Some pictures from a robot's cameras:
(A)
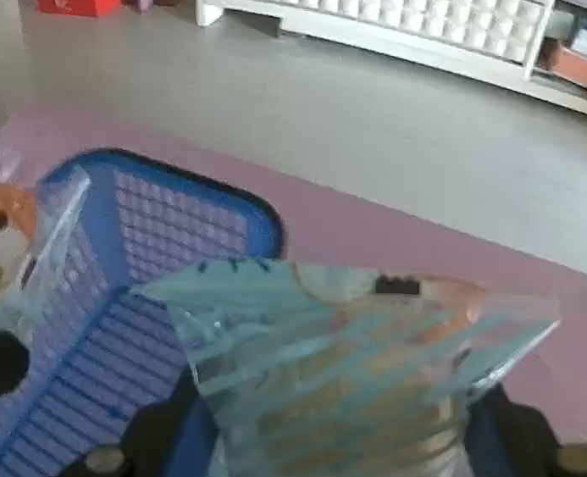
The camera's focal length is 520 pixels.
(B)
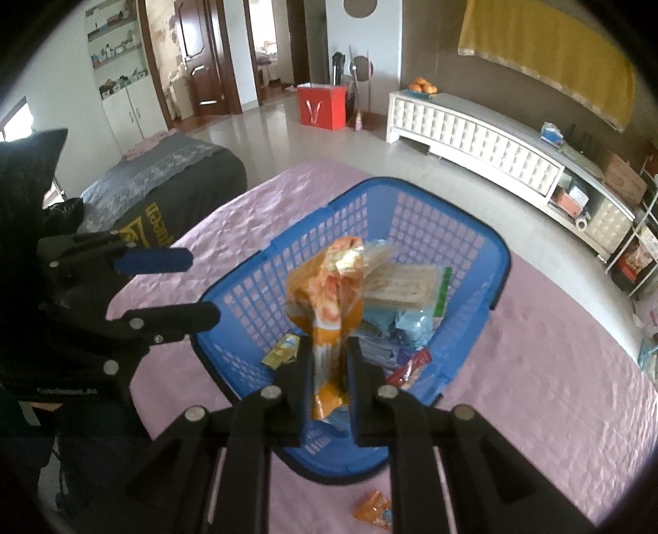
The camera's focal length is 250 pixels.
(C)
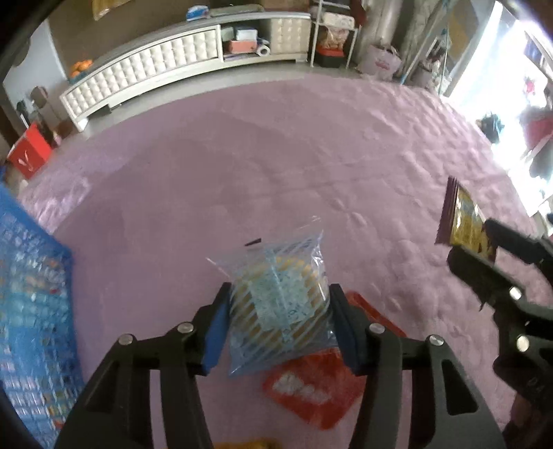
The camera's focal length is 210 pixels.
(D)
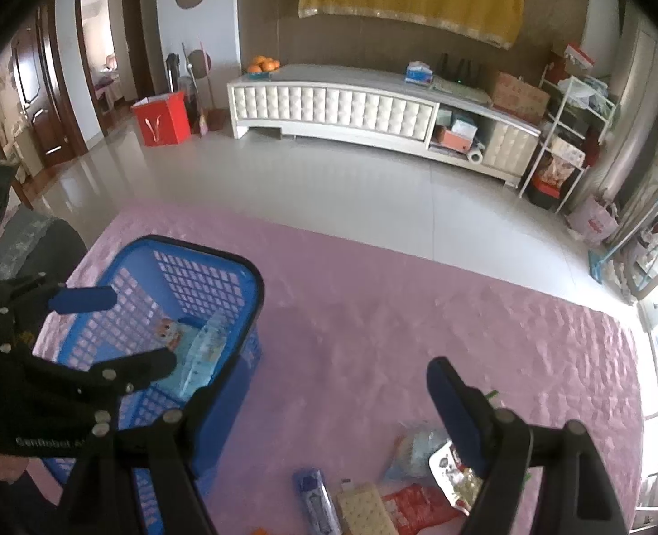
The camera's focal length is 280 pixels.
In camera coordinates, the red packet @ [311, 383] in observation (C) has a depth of 109 millimeters.
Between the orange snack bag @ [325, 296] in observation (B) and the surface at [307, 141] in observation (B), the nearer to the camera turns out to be the orange snack bag @ [325, 296] in observation (B).
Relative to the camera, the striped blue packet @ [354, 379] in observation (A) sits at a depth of 102 millimeters.
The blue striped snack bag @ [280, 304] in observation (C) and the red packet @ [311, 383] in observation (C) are 68 millimeters apart.
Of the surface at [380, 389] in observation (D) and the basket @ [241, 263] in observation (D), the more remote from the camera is the surface at [380, 389] in observation (D).
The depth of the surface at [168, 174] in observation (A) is 332 millimeters.
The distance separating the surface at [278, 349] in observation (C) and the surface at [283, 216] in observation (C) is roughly 96 millimeters.
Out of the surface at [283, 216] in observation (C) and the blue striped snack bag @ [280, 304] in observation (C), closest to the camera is the blue striped snack bag @ [280, 304] in observation (C).
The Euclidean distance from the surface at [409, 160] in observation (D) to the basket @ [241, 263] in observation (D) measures 1393 millimeters.
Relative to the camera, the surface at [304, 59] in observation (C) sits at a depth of 1110 millimeters.
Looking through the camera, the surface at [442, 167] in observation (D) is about 1370 millimeters away.
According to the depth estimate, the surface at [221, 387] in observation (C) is 108 millimeters from the camera.
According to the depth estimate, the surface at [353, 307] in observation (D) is 339 millimeters from the camera.
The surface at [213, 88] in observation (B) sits 1987 millimeters from the camera.
